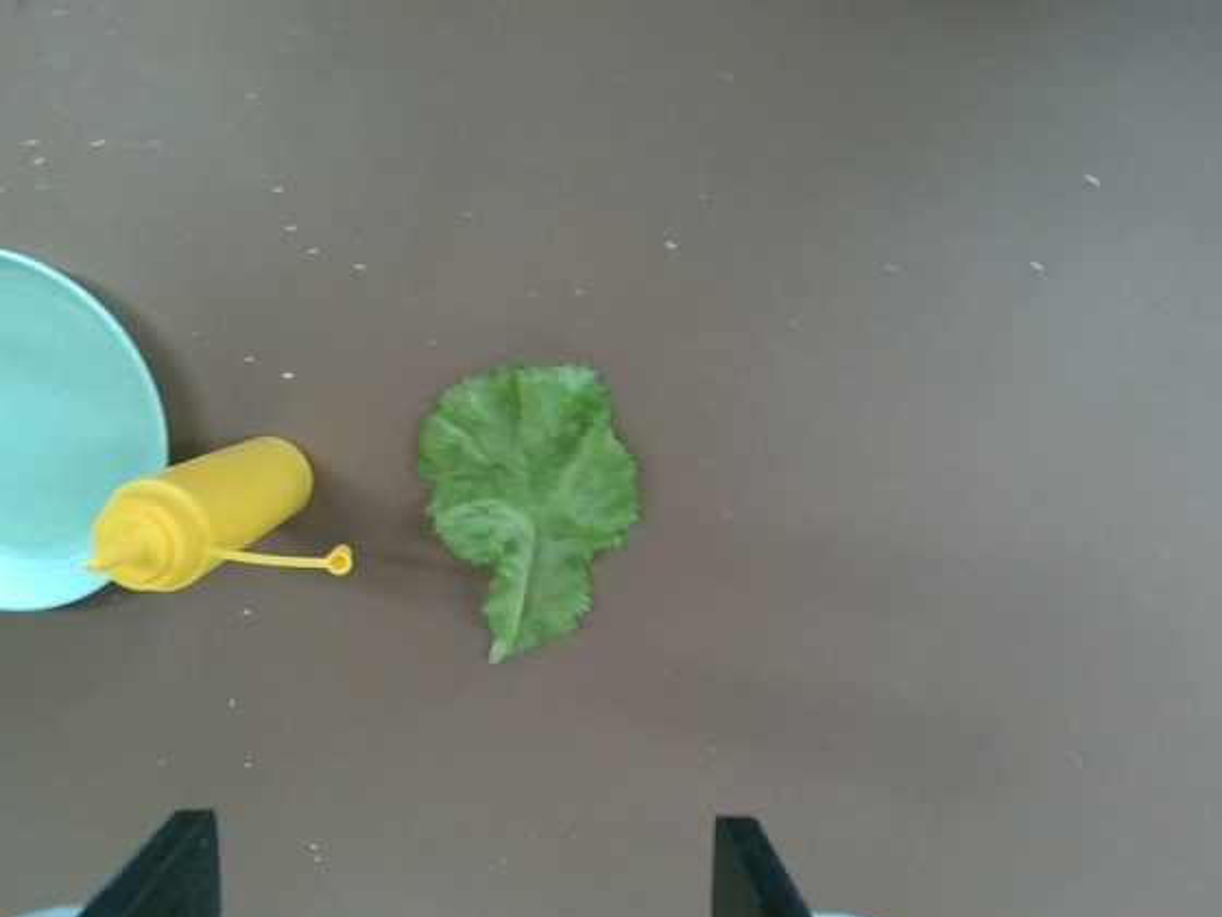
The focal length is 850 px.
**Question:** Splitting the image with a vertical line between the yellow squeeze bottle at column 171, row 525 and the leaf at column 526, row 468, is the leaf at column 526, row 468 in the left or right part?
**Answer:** right

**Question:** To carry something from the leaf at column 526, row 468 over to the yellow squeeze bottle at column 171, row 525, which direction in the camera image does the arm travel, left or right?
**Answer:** left

